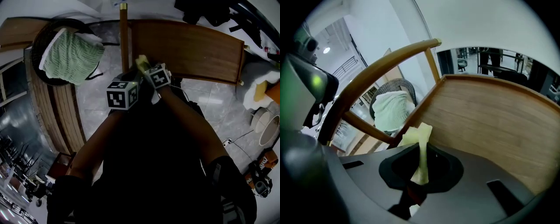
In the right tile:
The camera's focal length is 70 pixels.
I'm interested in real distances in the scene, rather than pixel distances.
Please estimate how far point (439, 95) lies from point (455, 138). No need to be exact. About 12 centimeters
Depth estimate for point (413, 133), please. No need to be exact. About 13 centimeters
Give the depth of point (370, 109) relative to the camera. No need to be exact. About 59 centimeters
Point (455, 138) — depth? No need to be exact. About 10 centimeters
